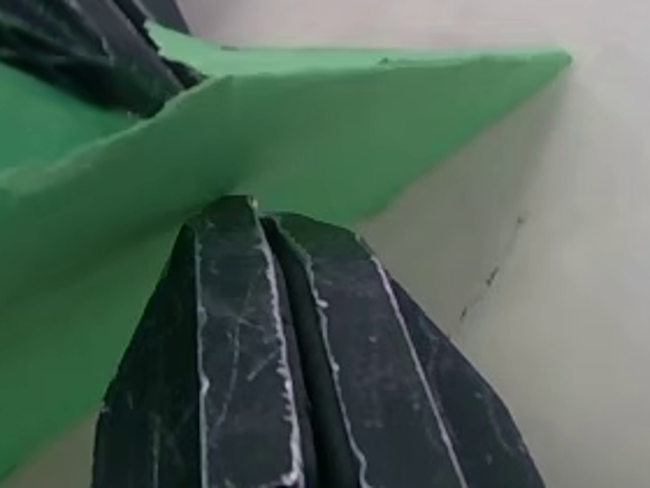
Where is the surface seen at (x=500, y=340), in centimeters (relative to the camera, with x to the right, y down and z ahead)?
(2.6, 1.4, 14.3)

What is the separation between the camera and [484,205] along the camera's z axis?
156mm

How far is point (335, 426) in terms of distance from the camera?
64 mm

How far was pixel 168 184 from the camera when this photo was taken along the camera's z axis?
0.090 meters

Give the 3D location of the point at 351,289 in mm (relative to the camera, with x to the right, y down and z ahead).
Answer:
(2, 4, 76)

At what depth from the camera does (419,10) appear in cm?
18.2

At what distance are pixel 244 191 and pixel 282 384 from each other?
0.038 meters

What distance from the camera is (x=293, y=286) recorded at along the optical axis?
77 millimetres

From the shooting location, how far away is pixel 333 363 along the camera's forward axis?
0.068 metres

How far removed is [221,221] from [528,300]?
0.078 meters

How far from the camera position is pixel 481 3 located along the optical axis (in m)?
0.183

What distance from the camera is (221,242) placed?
3.09 inches

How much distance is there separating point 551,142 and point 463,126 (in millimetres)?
20

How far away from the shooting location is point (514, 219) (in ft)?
0.508

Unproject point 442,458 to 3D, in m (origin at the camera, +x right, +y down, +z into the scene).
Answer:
(0.008, 0.014, 0.064)
